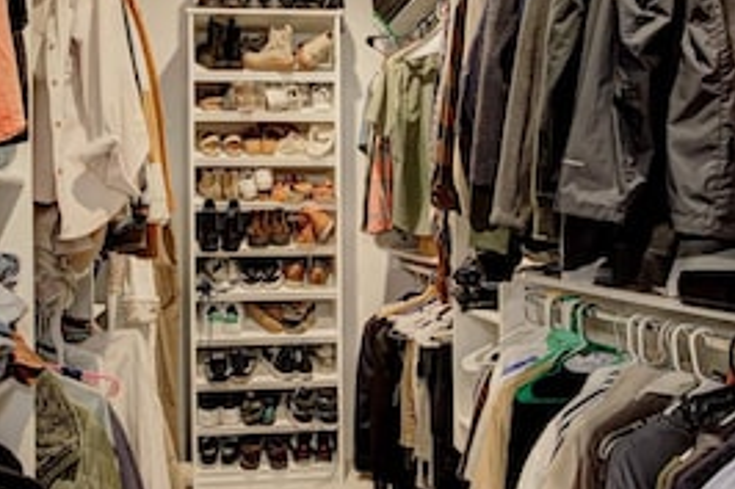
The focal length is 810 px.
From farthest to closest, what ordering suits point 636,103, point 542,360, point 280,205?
1. point 280,205
2. point 542,360
3. point 636,103

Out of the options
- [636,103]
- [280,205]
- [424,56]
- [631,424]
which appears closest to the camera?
[636,103]

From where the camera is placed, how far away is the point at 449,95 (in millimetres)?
2080

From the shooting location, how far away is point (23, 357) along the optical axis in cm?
162

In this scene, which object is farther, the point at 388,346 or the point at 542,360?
the point at 388,346

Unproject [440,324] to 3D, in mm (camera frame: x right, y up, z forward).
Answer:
(247, -280, 2881)

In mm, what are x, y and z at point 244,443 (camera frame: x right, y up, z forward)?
(-555, -878, 3557)

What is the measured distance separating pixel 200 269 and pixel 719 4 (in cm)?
266

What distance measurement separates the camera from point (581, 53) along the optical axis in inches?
53.9

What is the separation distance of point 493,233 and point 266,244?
164cm

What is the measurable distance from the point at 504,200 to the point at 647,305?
1.29ft

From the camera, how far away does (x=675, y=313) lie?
177 centimetres

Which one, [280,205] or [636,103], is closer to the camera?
[636,103]

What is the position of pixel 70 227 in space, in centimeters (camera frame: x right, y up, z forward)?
(-63, 4, 166)

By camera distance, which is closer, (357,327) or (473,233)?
(473,233)

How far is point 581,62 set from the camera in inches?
53.2

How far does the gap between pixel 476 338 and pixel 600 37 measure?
1374 millimetres

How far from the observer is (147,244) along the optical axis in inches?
96.4

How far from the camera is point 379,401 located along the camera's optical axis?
3.14 m

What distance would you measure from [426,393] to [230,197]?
1242 millimetres

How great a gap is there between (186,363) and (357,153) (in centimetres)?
125

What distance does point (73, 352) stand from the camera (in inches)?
84.0

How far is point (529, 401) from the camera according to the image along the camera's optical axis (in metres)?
1.74
